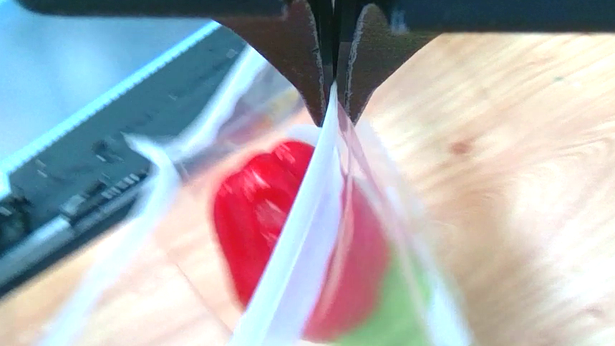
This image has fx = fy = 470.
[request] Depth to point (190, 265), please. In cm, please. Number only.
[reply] 40.6
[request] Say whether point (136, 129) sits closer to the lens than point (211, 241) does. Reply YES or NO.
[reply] NO
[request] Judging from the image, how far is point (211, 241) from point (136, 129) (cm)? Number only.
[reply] 16.9
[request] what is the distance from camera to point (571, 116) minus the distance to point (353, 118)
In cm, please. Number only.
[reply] 19.2
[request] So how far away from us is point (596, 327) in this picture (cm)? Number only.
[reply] 26.9
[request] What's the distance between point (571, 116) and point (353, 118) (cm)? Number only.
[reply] 26.3
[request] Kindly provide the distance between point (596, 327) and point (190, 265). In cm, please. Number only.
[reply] 30.8
